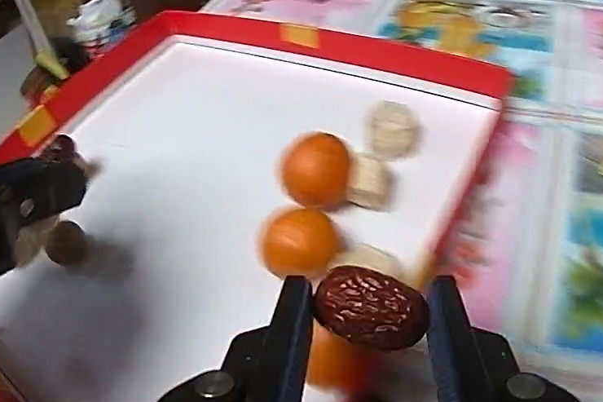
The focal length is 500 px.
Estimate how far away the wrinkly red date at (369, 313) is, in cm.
12.5
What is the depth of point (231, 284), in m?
0.195
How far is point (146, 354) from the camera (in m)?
0.174
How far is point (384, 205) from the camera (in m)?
0.215
